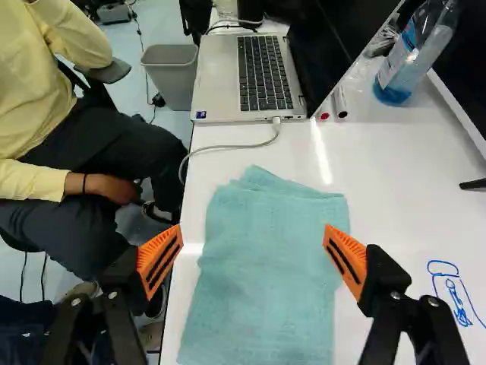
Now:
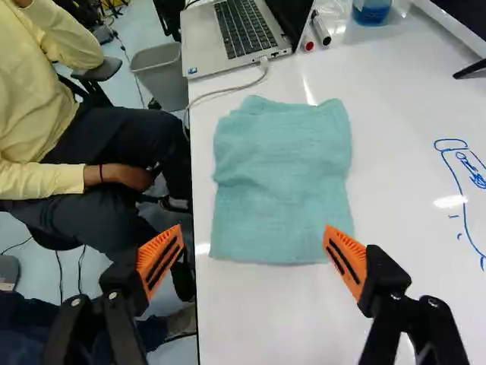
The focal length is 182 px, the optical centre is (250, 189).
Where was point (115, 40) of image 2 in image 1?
[132, 22]
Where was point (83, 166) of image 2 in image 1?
[67, 173]
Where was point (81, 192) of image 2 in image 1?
[59, 200]
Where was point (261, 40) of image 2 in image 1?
[278, 97]
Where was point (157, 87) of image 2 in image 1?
[166, 85]
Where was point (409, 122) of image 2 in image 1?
[408, 232]
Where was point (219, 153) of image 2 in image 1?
[210, 227]
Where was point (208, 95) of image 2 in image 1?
[212, 148]
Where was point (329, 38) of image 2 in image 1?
[345, 112]
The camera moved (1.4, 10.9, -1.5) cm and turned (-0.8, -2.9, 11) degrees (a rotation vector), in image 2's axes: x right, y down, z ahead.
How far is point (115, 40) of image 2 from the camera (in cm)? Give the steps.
Same point in image 1: (132, 22)
Lens distortion: too large to triangulate
Depth by eye ≈ 220.8 cm
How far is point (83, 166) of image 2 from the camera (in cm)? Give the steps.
Same point in image 1: (67, 173)
Lens distortion: small
With the camera's turn undone = (67, 173) rotated by (0.8, 2.9, -11) degrees = (85, 204)
Shift in y = 204 - 166 = 38 px
Pixels from centre = 204 - 189 = 15 px
Depth = (focal length * move down - pixels from centre * move ahead) / shift = (182 * 10.9 - 15 * (-1.5)) / 38 = (1983.8 - (-22.5)) / 38 = 2006.3 / 38 = 52.8 cm
